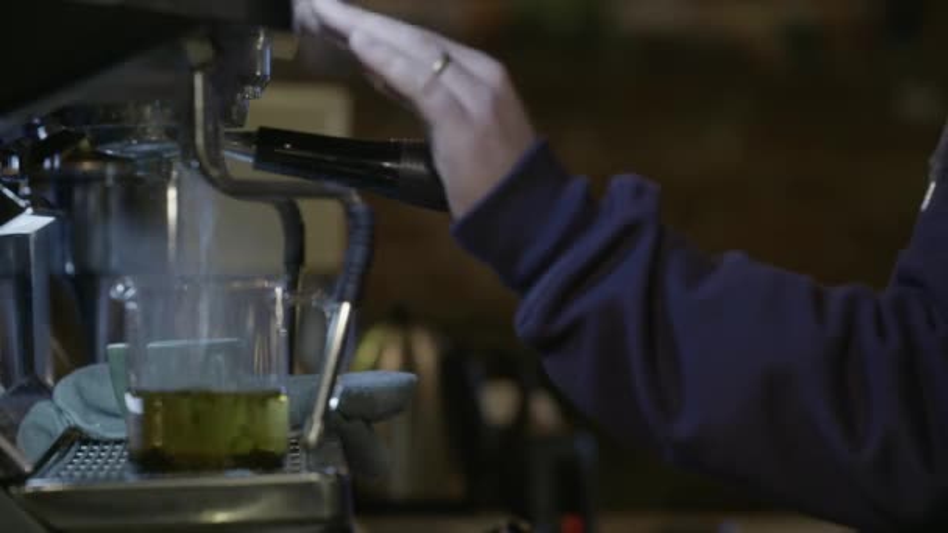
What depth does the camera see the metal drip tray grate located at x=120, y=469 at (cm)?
117.2 centimetres.

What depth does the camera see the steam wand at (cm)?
118.4 centimetres.

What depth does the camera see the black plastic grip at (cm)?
119.9 centimetres.

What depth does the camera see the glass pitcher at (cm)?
117.3 centimetres.

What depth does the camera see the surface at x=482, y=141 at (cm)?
110.4 centimetres.

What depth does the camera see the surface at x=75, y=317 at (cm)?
147.9 centimetres.

